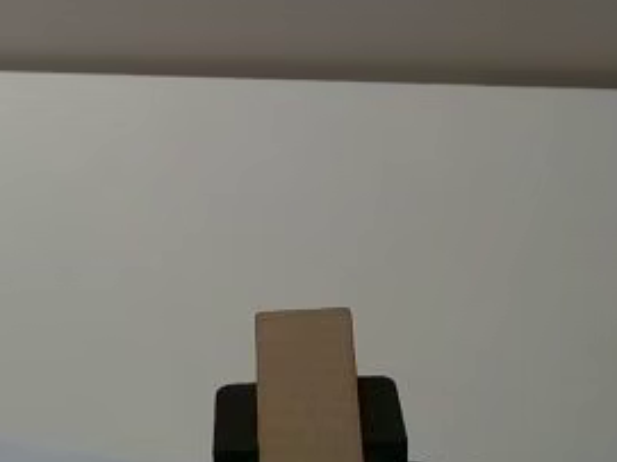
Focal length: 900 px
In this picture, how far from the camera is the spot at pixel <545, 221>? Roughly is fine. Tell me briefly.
About 33 cm.

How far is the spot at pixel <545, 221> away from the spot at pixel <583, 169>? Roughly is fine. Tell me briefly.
Just about 3 cm.

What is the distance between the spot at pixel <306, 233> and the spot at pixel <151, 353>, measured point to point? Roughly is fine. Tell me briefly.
~7 cm

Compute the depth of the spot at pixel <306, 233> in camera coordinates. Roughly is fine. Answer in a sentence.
It's about 33 cm away.

